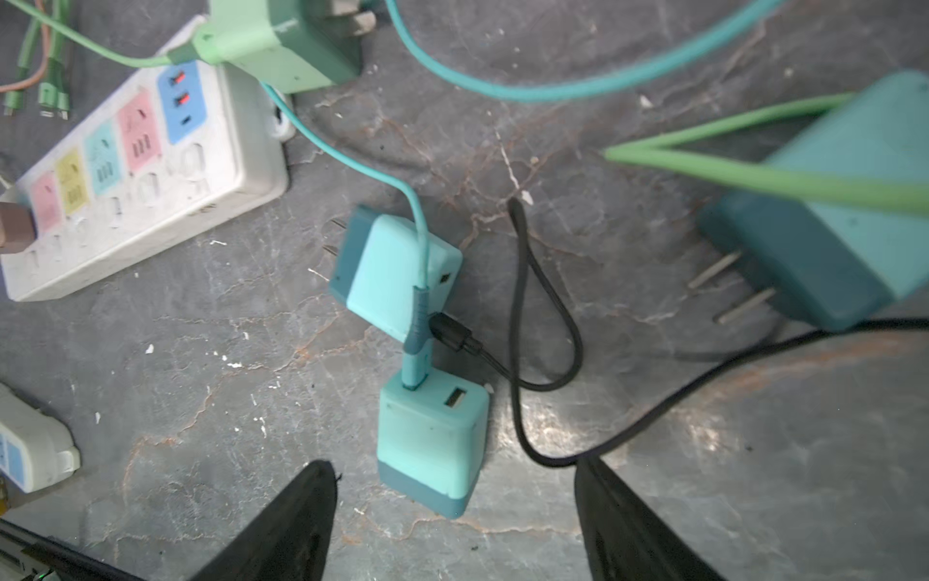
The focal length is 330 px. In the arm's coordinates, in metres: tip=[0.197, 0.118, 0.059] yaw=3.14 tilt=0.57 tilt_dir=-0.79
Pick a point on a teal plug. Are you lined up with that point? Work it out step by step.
Teal plug: pixel (430, 420)
Spot straight below the gripper: (478, 433)
Gap right in the picture ~ -0.016 m
Gap up in the picture ~ 0.004 m
Picture right, in the arm's axes = (cos(yaw), sin(yaw)) = (cos(3.14), sin(3.14)) = (-1.000, 0.002)
Picture up, in the arm's axes = (-sin(yaw), cos(yaw)) = (-0.002, -1.000)
Move = gap right * picture right + gap up * picture up = -0.016 * (-1.000, 0.002) + 0.004 * (-0.002, -1.000) = (0.016, -0.004) m
Target = tip + move = (0.197, 0.118) + (0.016, -0.004) = (0.213, 0.114) m
Length of the move = sqrt(0.016**2 + (-0.004)**2) = 0.016 m
Lined up (within 0.02 m)? 0.016 < 0.02, so yes
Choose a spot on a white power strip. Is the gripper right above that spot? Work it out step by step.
White power strip: pixel (172, 160)
Spot straight below the gripper: (478, 433)
Gap right in the picture ~ -0.165 m
Gap up in the picture ~ 0.108 m
Picture right, in the arm's axes = (cos(yaw), sin(yaw)) = (cos(3.14), sin(3.14)) = (-1.000, 0.002)
Picture up, in the arm's axes = (-sin(yaw), cos(yaw)) = (-0.002, -1.000)
Move = gap right * picture right + gap up * picture up = -0.165 * (-1.000, 0.002) + 0.108 * (-0.002, -1.000) = (0.165, -0.108) m
Target = tip + move = (0.197, 0.118) + (0.165, -0.108) = (0.362, 0.010) m
Length of the move = sqrt(0.165**2 + (-0.108)**2) = 0.197 m
Lined up (within 0.02 m)? 0.197 >= 0.02, so no
